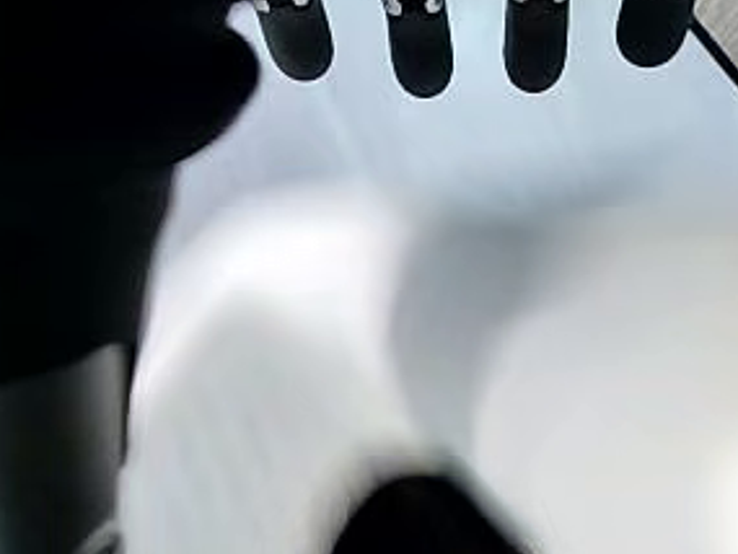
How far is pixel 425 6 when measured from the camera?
18.6 cm

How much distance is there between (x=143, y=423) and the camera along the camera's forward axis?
0.257 m

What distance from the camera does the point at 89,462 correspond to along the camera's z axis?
6.3 centimetres

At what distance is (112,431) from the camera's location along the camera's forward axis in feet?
0.211

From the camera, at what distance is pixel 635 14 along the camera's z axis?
17.9cm
